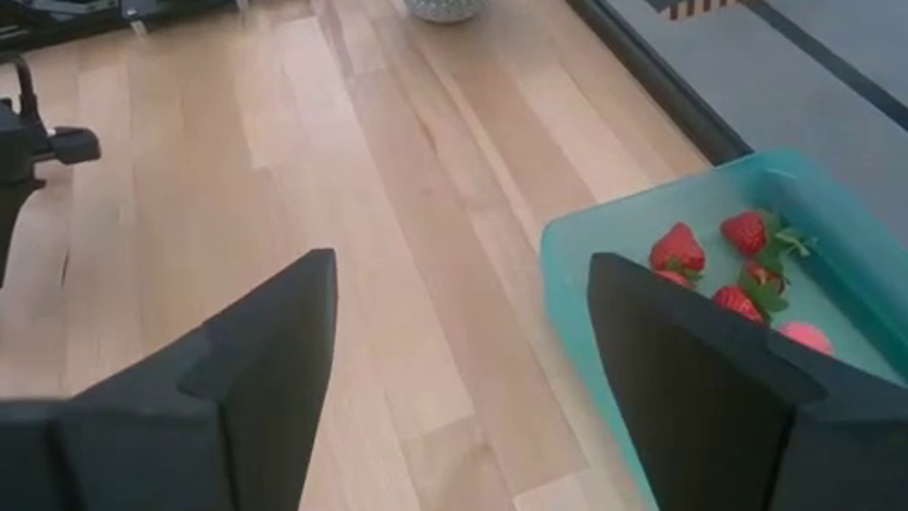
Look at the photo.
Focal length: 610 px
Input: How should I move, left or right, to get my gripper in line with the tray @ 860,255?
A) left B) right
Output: B
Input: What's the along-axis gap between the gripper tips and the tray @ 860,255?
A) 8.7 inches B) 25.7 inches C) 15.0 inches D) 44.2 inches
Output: A
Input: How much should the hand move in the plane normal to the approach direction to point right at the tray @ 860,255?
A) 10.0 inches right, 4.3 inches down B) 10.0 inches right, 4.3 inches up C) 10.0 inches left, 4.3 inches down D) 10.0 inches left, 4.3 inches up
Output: A
